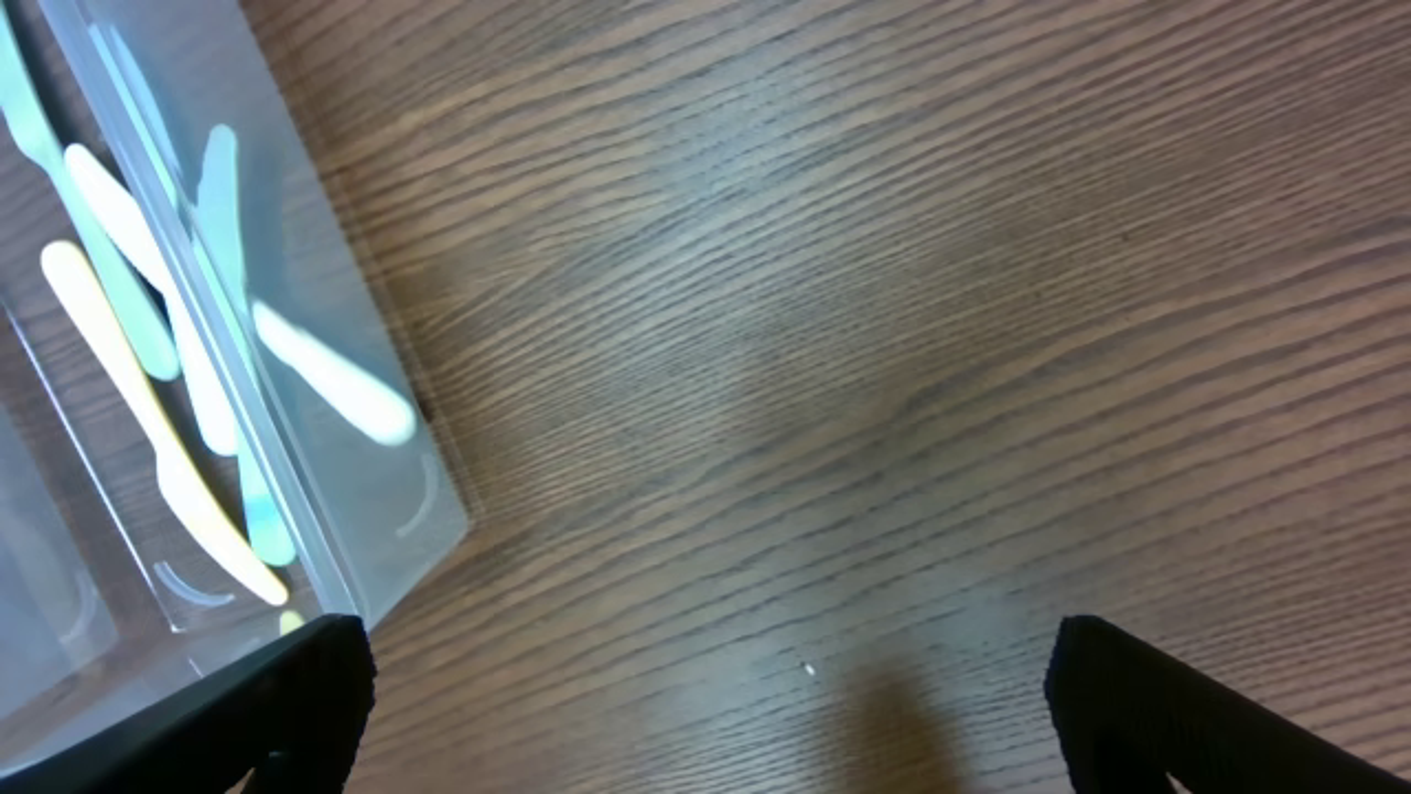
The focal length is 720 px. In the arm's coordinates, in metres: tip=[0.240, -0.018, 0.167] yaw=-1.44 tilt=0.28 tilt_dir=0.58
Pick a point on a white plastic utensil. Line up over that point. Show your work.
White plastic utensil: pixel (71, 276)
Spot straight below the gripper: (760, 405)
Offset right in the picture: about -0.284 m
Offset up in the picture: about 0.045 m
Picture right, in the arm's axes = (cos(yaw), sin(yaw)) = (cos(-1.44), sin(-1.44)) = (0.130, -0.991)
Picture up, in the arm's axes = (-sin(yaw), cos(yaw)) = (0.991, 0.130)
Move = offset right * picture right + offset up * picture up = -0.284 * (0.130, -0.991) + 0.045 * (0.991, 0.130) = (0.008, 0.287) m
New position = tip + move = (0.240, -0.018) + (0.008, 0.287) = (0.248, 0.269) m
Length of the move = sqrt(0.008^2 + 0.287^2) = 0.287 m
Already lined up (within 0.02 m)? 0.287 >= 0.02, so no
